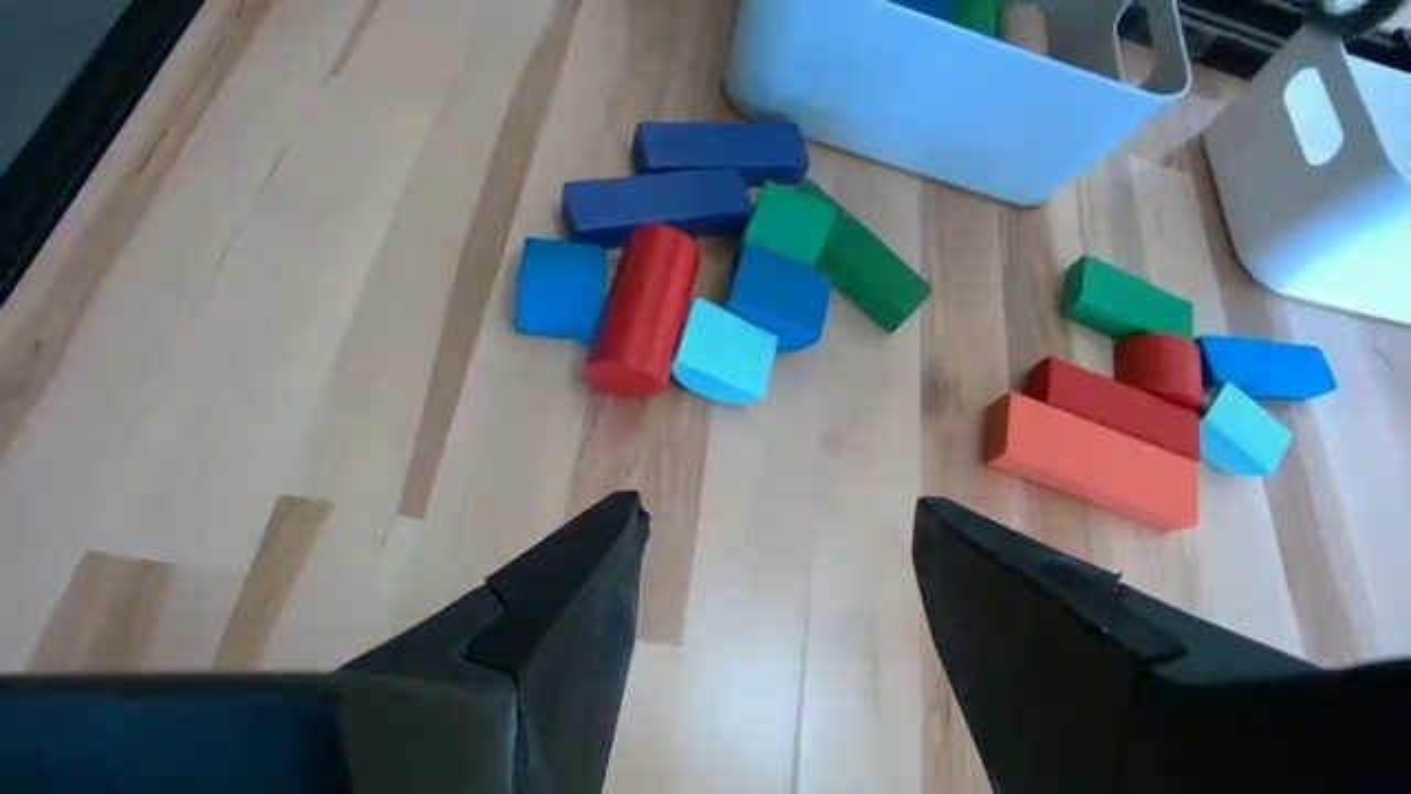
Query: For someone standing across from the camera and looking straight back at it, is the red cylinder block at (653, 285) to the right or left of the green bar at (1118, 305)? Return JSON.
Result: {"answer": "right"}
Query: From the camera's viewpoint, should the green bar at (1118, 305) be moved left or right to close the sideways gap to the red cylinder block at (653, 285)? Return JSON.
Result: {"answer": "left"}
